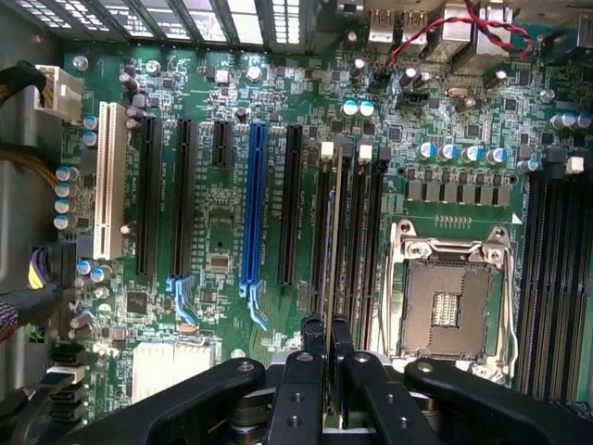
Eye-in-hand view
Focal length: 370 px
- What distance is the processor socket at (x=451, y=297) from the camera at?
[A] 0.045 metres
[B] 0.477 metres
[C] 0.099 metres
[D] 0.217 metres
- [D]
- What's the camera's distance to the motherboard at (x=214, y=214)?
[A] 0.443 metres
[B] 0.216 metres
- [B]
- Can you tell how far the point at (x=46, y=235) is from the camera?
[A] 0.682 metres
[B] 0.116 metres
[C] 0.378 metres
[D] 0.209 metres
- [D]
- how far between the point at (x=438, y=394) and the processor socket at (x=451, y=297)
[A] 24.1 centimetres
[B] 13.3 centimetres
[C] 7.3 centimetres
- [B]
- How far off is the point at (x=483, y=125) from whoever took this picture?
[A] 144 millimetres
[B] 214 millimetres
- [B]
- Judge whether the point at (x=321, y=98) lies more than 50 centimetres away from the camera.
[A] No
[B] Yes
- [A]
